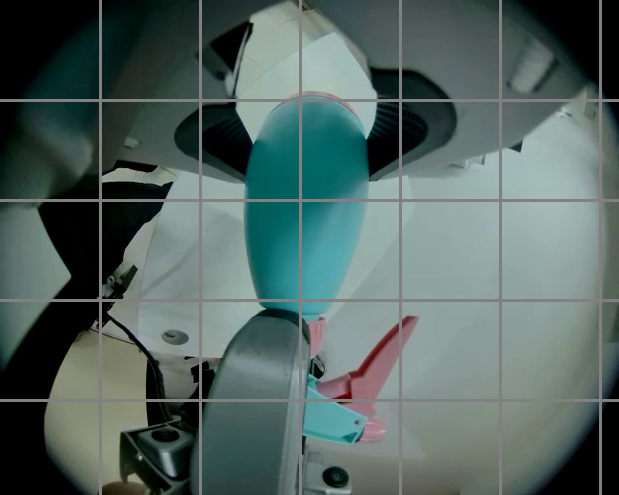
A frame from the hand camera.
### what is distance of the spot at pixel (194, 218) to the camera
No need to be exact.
7 inches

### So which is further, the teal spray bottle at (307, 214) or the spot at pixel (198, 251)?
the spot at pixel (198, 251)

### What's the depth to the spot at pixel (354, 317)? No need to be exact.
45 inches

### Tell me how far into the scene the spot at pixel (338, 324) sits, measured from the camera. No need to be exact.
48 inches

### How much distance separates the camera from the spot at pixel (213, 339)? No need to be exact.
12 inches

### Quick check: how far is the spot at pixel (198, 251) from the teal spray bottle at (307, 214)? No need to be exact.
9 inches

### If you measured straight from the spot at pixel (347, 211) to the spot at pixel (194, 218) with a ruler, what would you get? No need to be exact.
9 inches

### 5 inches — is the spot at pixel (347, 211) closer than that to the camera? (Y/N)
Y

